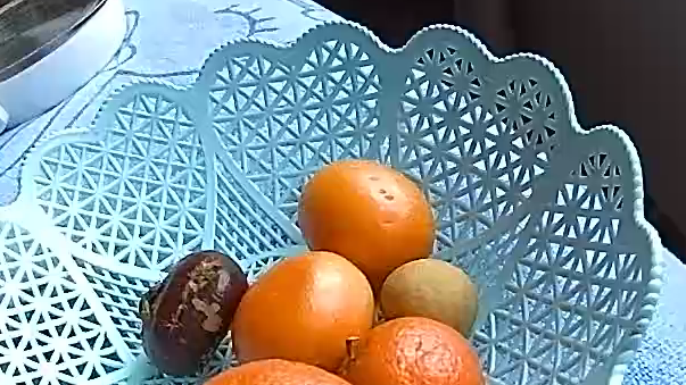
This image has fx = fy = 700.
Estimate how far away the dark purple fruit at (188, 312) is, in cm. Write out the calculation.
True size ≈ 3.9 cm
Endpoints: (153, 365), (227, 255)
Size in the image = √((227 − 153)² + (365 − 255)²) = 133 px
Distance = focal length × true size ÷ size in the image = 700 × 3.9 ÷ 133 = 20.5 cm
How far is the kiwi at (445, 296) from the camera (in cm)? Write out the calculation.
True size ≈ 2.7 cm
Endpoints: (382, 283), (479, 304)
Size in the image = √((479 − 382)² + (304 − 283)²) = 99 px
Distance = focal length × true size ÷ size in the image = 700 × 2.7 ÷ 99 = 19.1 cm
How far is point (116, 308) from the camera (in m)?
0.24
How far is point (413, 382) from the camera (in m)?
0.15
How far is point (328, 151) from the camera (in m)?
0.25
